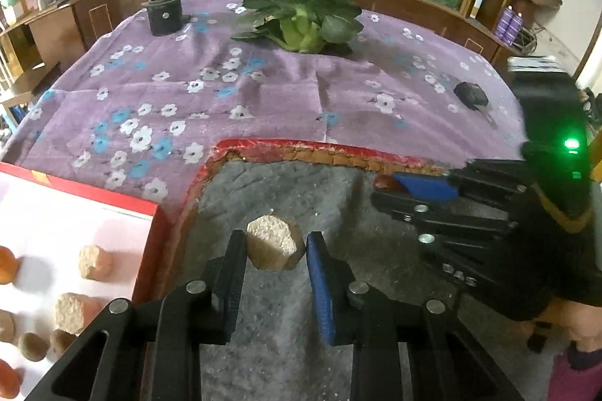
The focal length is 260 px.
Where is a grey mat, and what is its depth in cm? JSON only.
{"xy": [278, 387], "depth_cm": 11.4}
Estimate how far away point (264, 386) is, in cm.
11.4
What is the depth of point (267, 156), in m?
0.204
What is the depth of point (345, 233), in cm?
17.5
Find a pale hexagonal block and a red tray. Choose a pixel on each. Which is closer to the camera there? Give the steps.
Pale hexagonal block: pixel (274, 247), depth ≈ 11.5 cm
Red tray: pixel (152, 239), depth ≈ 14.5 cm
Depths: 11.5 < 14.5
Answer: pale hexagonal block
